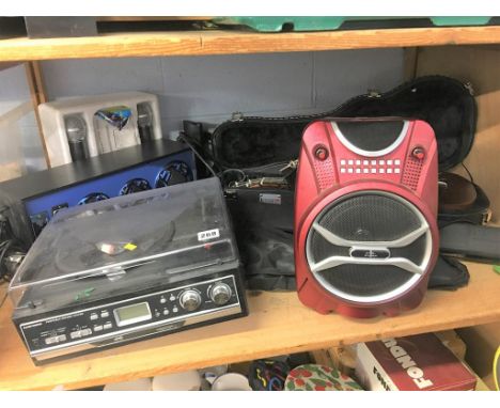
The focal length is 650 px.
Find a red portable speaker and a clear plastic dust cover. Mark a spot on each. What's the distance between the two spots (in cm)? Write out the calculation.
Red portable speaker: at (365, 216), depth ~ 101.1 cm
Clear plastic dust cover: at (125, 246), depth ~ 107.5 cm
Offset across the image ~ 38.8 cm
Depth offset = 107.5 - 101.1 = 6.4 cm
Straight-line distance = sqrt(offset across the image**2 + depth offset**2) = sqrt(38.8**2 + 6.4**2) = 39.3 cm
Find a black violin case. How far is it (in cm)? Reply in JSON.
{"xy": [275, 166], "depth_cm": 139.9}
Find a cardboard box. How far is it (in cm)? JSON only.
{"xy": [411, 365], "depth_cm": 127.0}
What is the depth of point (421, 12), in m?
0.967
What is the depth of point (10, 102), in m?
1.402
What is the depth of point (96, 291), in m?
1.013
